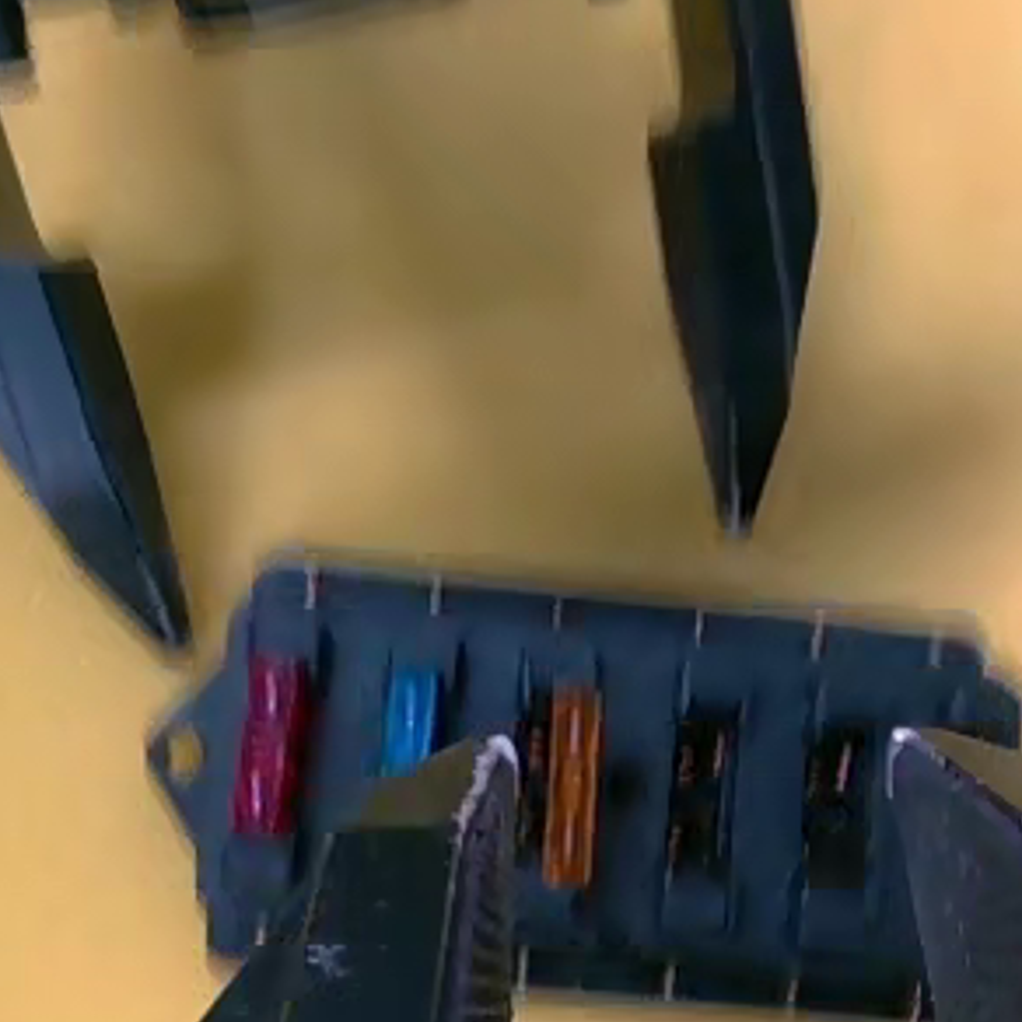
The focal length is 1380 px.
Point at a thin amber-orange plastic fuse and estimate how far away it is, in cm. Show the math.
Pixel: (572, 789)
Opposite edges: (566, 888), (579, 688)
Size in the image = sqrt((579 - 566)^2 + (888 - 688)^2) = 200 px
Actual size ≈ 2.4 cm
Depth = focal length * actual size / size in the image = 1380 * 2.4 / 200 = 16.6 cm
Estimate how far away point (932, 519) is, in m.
0.19
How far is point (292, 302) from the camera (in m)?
0.18
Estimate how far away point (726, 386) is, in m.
0.17
